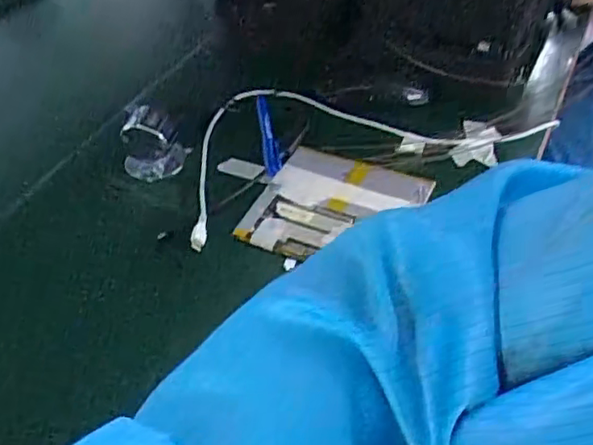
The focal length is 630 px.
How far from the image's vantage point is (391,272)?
0.276 meters

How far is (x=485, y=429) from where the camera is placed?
0.249 metres

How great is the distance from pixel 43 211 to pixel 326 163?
0.244 m

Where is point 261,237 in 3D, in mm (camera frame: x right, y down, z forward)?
(-27, 12, 497)

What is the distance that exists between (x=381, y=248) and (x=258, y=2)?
47.1cm

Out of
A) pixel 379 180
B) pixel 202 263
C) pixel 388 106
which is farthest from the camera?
pixel 388 106

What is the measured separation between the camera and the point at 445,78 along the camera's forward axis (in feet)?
1.982

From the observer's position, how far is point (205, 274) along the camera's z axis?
0.492 meters

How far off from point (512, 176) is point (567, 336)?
0.247 feet

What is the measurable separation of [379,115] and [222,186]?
0.559 feet

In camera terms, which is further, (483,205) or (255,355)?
(483,205)

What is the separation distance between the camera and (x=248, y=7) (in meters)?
0.689

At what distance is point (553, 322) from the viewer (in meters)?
0.259

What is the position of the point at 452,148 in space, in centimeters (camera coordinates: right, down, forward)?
(14.0, -6.6, 57.0)

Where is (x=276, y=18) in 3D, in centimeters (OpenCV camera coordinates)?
(-2.2, -23.1, 71.7)

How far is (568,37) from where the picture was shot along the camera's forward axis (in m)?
0.602

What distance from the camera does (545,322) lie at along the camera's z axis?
10.21 inches

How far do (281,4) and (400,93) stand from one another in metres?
0.186

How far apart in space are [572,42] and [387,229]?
1.407ft

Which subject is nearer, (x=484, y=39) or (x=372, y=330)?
(x=372, y=330)

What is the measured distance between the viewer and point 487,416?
24.9 cm

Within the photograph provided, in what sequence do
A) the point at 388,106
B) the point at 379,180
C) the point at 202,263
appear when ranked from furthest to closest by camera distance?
the point at 388,106 > the point at 379,180 > the point at 202,263

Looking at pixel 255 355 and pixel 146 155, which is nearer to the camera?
pixel 255 355
